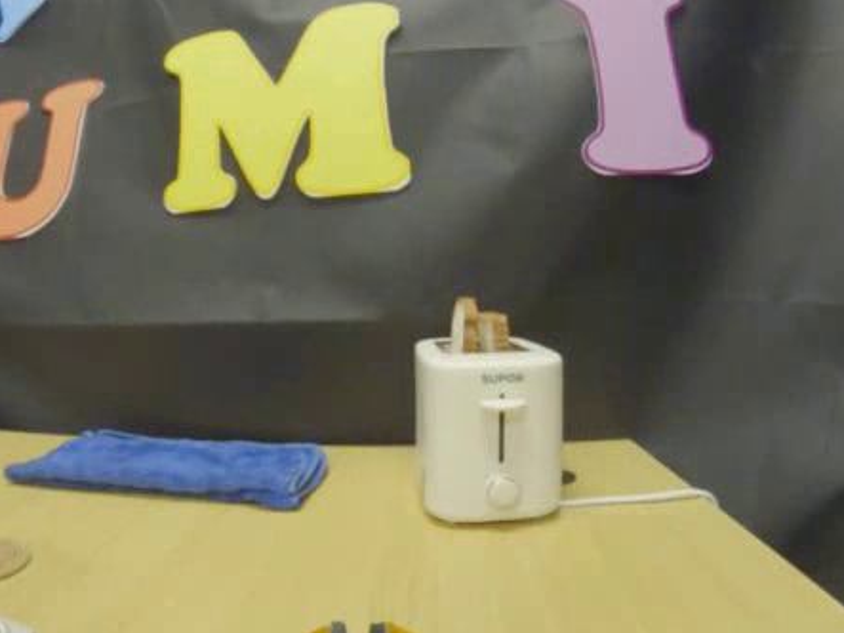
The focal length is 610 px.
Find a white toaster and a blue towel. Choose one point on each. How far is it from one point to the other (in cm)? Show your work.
White toaster: at (484, 391), depth: about 49.8 cm
Blue towel: at (263, 473), depth: about 62.4 cm
Difference across the image: about 23.3 cm
Depth difference = 62.4 - 49.8 = 12.6 cm
Distance = sqrt(difference across the image^2 + depth difference^2) = sqrt(23.3^2 + 12.6^2) = 26.5 cm
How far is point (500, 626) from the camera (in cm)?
34.2
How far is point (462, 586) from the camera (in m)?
0.403
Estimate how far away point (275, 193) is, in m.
0.781
